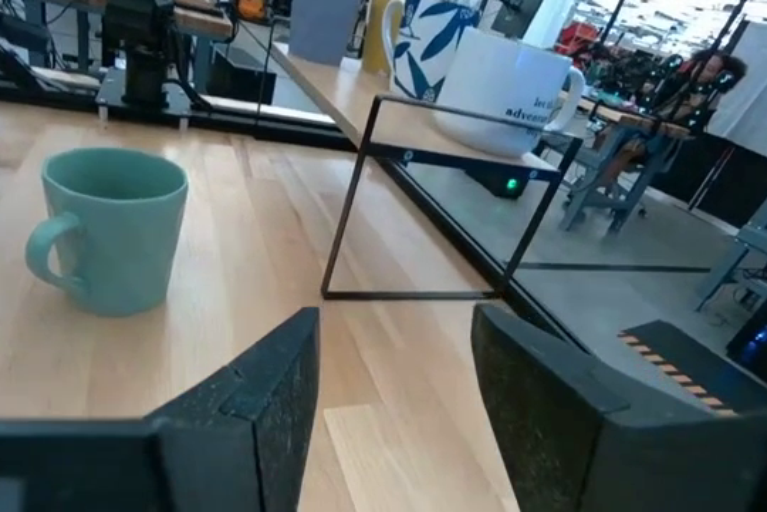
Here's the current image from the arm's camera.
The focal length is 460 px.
(1) To reach the green mug at (x=114, y=256), which way would the blue-floral mug at (x=436, y=20) need to slide across the image, right or left?
[a] right [b] left
Solution: [b] left
(2) The blue-floral mug at (x=436, y=20) doesn't move, so does the green mug at (x=114, y=256) have to travel farther from the camera or closer to the camera to get to it?
[a] closer [b] farther
Solution: [b] farther
(3) Picture-wise, does getting the green mug at (x=114, y=256) to the blue-floral mug at (x=436, y=20) require moving it down or up?
[a] down [b] up
Solution: [b] up
